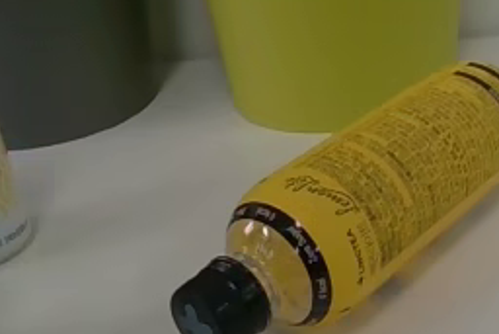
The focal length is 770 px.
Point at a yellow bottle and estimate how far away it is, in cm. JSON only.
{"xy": [328, 229], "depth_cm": 28.2}
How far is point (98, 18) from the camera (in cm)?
51.5
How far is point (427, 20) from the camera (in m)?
0.47
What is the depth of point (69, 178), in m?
0.48
